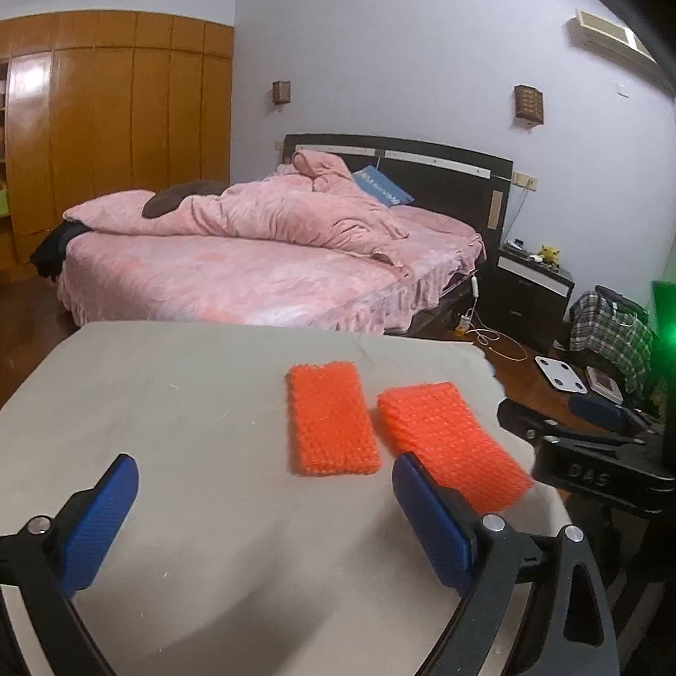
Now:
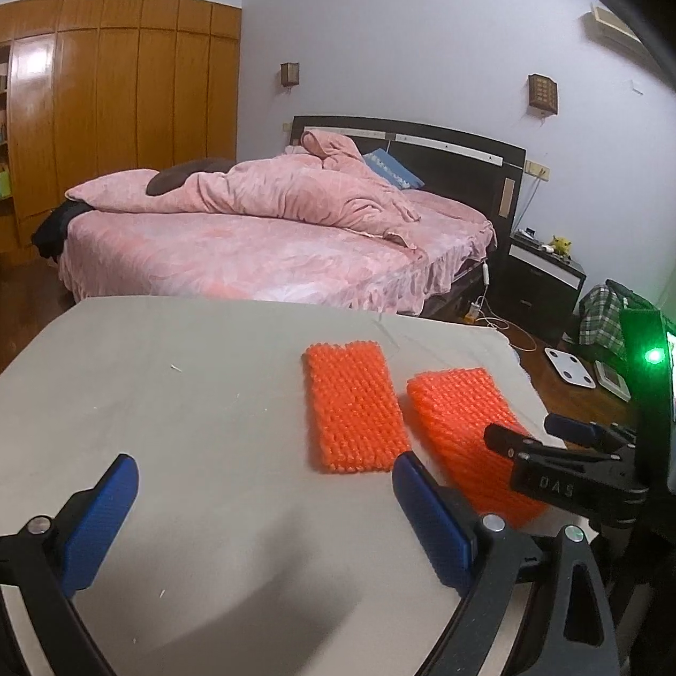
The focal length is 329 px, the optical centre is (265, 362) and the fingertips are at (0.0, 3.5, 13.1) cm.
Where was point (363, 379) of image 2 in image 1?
[338, 395]
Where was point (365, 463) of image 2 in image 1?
[337, 466]
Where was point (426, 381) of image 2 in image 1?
[393, 395]
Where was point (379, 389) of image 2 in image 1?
[352, 403]
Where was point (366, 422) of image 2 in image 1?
[339, 432]
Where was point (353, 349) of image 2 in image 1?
[330, 368]
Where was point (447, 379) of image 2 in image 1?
[414, 393]
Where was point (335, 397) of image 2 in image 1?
[313, 411]
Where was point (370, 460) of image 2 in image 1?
[340, 464]
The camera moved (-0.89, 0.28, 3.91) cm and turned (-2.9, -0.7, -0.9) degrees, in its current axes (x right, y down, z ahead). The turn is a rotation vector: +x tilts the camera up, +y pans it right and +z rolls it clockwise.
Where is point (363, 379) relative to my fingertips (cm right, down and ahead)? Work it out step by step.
Same point in image 1: (338, 395)
Lens distortion: too large to triangulate
Depth by eye: about 25.6 cm
Right of the camera: about 7.9 cm
Down from the camera: about 1.4 cm
Offset = (right, down, depth) - fingertips = (7.9, 1.4, 25.6) - (0.0, 3.5, 13.1) = (7.9, -2.1, 12.5) cm
Is that point where the fingertips would close? no
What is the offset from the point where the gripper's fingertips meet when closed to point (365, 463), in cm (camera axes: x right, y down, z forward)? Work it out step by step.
Same point in image 1: (337, 466)
Lens distortion: too large to triangulate
Depth by eye: about 19.7 cm
Right of the camera: about 6.4 cm
Down from the camera: about 6.5 cm
Offset = (right, down, depth) - fingertips = (6.4, 6.5, 19.7) - (0.0, 3.5, 13.1) = (6.4, 3.0, 6.6) cm
Is that point where the fingertips would close? no
